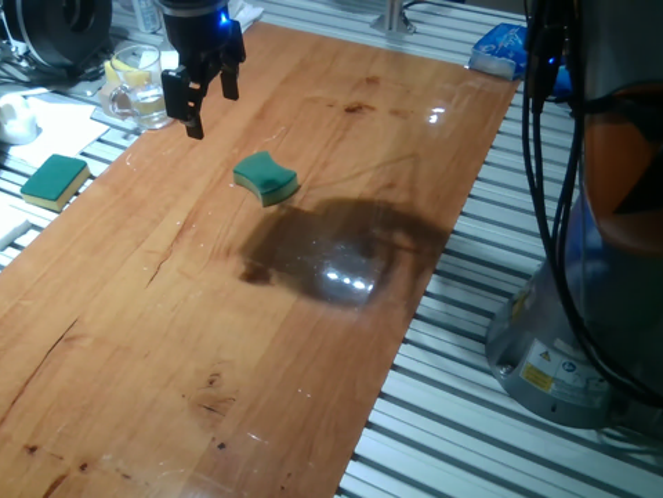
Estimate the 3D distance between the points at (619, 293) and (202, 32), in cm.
52.5
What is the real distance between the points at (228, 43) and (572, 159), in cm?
46.8
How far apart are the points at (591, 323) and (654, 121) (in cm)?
26.1
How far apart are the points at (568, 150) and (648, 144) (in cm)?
7.8
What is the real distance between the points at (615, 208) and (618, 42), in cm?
12.6
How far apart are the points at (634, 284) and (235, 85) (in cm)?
53.2
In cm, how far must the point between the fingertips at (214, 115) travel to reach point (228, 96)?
4.2
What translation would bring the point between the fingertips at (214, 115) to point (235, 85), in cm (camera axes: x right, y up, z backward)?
2.7, 4.1, -0.4
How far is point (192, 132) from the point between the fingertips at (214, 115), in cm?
5.9
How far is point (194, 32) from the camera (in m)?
0.710
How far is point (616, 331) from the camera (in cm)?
65.2
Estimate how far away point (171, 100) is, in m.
0.746
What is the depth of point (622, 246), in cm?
51.8
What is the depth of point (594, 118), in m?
0.496
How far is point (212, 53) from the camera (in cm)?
76.7
